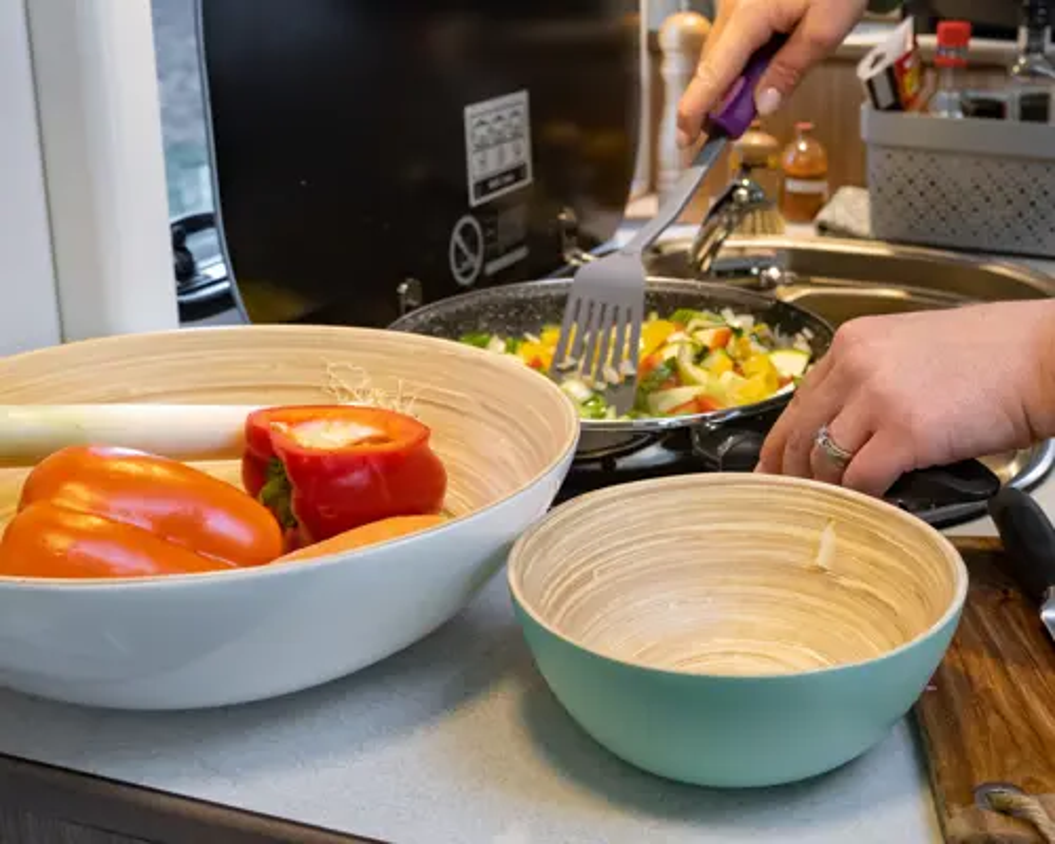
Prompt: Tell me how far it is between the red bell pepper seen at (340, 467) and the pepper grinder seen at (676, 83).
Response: Estimated: 0.83 m.

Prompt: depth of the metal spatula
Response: It's roughly 1.36 m from the lens.

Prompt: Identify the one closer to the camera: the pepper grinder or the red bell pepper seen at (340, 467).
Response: The red bell pepper, by the look of it.

